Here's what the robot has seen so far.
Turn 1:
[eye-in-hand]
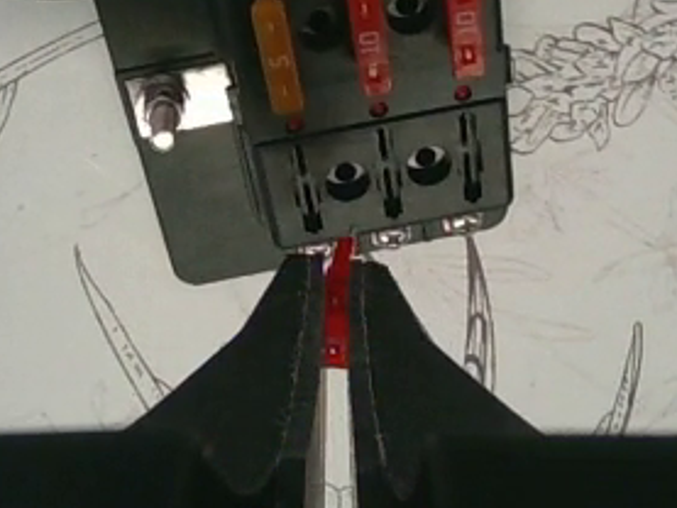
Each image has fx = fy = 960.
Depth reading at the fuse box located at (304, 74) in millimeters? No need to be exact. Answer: Roughly 159 millimeters
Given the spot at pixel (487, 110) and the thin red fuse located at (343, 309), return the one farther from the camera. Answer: The spot at pixel (487, 110)
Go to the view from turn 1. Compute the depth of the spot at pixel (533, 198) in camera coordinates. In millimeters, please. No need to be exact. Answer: Roughly 205 millimeters
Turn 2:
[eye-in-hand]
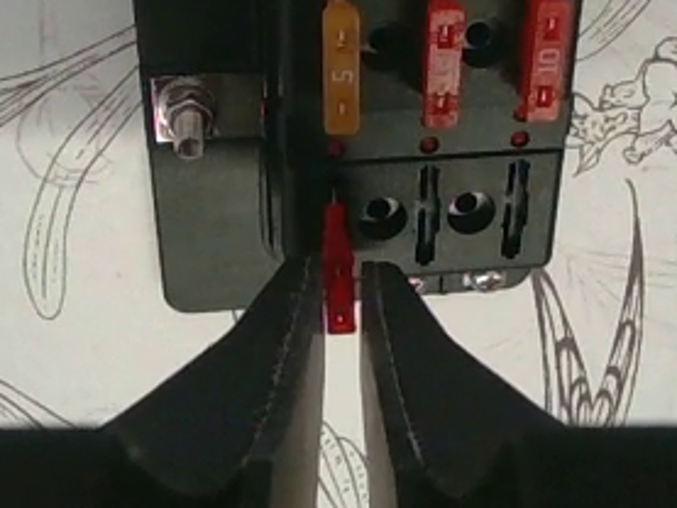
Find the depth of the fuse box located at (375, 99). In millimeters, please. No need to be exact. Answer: Roughly 145 millimeters
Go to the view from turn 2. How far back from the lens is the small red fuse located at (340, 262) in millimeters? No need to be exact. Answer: Roughly 154 millimeters
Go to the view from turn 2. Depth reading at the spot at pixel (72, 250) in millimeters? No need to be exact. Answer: Roughly 178 millimeters
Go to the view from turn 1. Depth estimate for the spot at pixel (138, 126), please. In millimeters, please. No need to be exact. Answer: Roughly 180 millimeters
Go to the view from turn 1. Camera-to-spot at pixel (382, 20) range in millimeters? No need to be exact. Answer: Roughly 148 millimeters
